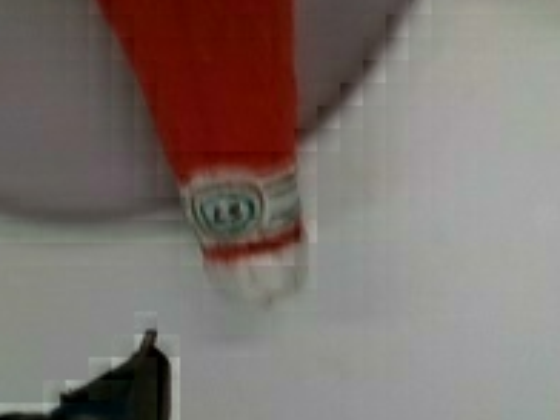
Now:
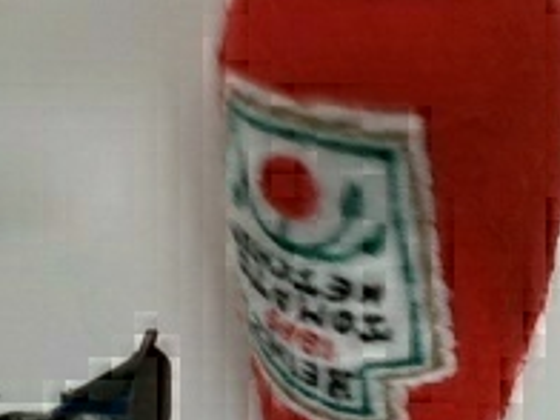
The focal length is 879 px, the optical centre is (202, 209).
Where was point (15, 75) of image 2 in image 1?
out of view
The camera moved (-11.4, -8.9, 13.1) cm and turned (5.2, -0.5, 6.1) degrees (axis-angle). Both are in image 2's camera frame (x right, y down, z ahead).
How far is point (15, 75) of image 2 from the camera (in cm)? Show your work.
Same point in image 1: out of view, so can't triangulate
Estimated depth: about 21.8 cm
